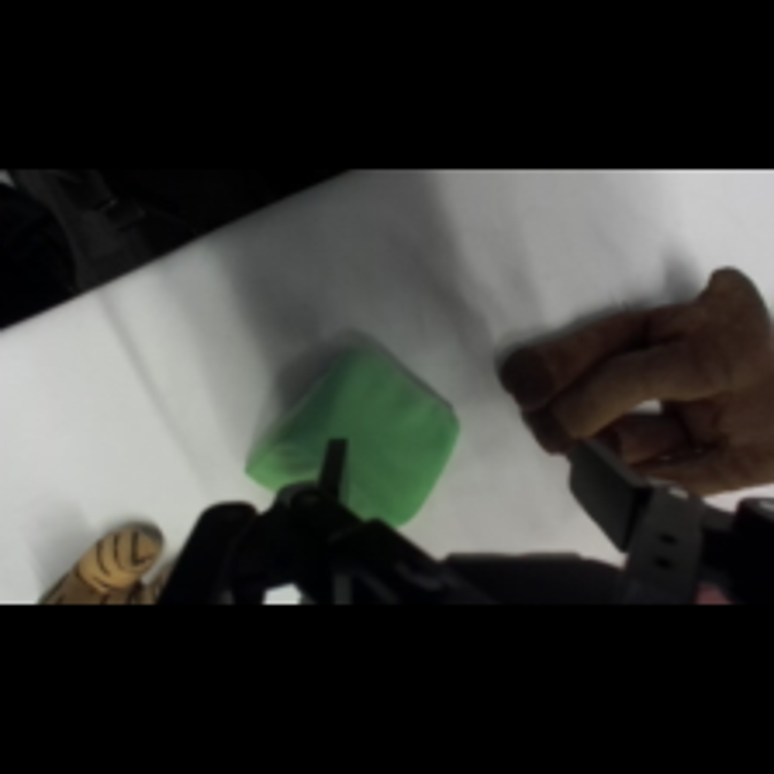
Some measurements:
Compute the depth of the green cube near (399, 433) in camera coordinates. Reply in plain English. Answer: Looking through the camera, the green cube near (399, 433) is about 21.0 centimetres away.
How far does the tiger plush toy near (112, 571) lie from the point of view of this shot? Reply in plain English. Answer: The tiger plush toy near (112, 571) appears at a camera distance of 22.9 centimetres.
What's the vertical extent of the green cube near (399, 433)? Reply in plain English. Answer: In this pose, the height of the green cube near (399, 433) is 4.7 centimetres.
